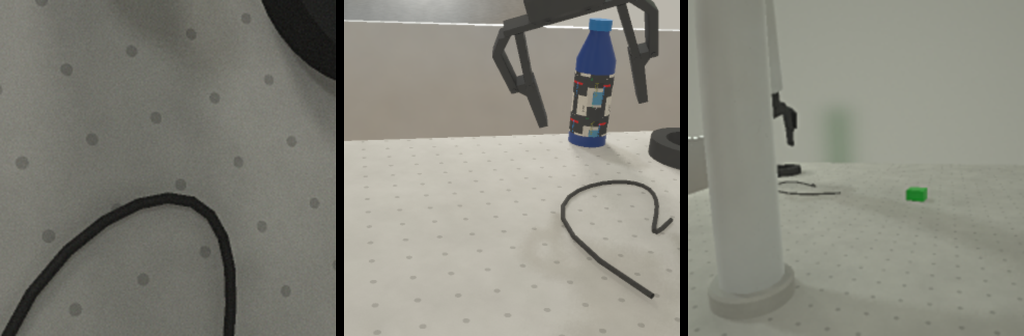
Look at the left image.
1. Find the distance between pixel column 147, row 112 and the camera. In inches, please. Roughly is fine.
Roughly 10 in
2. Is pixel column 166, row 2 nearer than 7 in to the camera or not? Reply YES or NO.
NO
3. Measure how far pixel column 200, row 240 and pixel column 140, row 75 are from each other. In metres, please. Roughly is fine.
Roughly 0.07 m
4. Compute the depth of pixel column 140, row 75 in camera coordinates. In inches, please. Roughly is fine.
Roughly 10 in
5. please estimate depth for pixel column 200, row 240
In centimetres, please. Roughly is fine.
Roughly 26 cm
